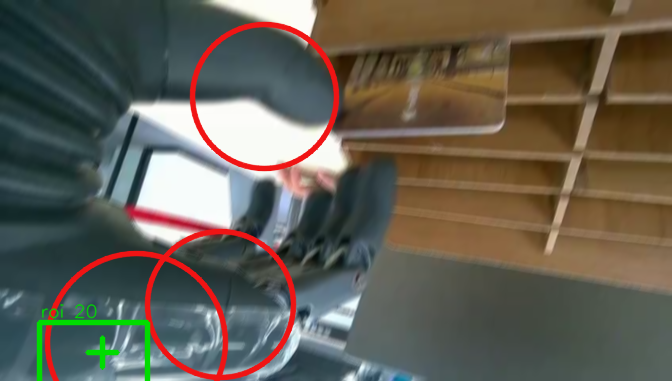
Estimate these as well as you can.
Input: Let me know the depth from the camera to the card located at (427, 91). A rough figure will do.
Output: Approx. 11 cm.
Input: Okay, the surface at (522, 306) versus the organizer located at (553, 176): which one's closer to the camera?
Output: The organizer located at (553, 176).
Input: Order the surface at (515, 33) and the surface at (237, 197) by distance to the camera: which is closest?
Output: The surface at (515, 33).
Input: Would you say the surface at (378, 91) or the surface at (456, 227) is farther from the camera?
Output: The surface at (456, 227).
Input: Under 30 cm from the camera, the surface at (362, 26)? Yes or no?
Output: Yes.
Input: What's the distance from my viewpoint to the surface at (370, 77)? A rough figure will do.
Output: Approx. 12 cm.
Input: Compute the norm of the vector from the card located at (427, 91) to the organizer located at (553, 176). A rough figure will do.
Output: Approx. 8 cm.
